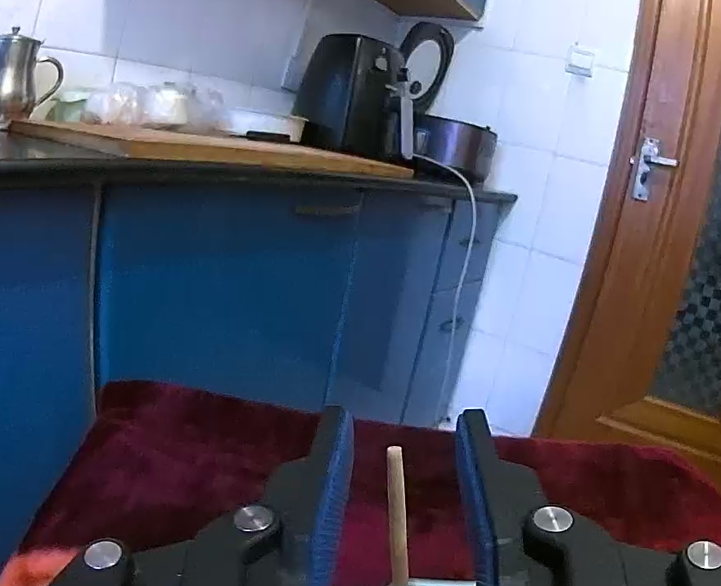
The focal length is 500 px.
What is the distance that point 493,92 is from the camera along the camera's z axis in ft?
4.712

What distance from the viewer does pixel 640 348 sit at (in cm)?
128.7

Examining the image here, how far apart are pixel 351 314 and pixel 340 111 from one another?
45.3cm

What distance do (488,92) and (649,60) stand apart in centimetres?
51.3

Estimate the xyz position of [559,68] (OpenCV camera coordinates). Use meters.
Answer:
(0.580, -0.673, 1.316)

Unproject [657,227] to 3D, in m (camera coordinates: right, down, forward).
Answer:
(0.815, -0.184, 1.215)

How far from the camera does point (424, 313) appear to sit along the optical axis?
1209 mm

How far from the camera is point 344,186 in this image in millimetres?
760

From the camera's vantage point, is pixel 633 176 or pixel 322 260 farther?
pixel 633 176

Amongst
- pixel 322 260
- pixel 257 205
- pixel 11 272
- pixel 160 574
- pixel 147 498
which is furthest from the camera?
pixel 322 260

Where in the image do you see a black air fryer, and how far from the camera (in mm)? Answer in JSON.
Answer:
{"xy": [350, 101], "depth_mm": 1037}

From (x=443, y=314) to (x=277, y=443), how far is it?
0.975 m

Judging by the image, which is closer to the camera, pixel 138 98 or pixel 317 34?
pixel 138 98

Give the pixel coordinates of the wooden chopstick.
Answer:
[400, 581]

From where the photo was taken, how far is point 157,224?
50.7cm

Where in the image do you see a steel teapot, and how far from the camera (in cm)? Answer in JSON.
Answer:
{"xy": [5, 75], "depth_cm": 59.5}

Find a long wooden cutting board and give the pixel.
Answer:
[208, 144]

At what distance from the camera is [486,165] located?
1382 mm

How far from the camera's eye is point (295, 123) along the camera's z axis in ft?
3.256

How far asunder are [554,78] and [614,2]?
0.321 metres

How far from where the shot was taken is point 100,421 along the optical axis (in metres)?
0.362
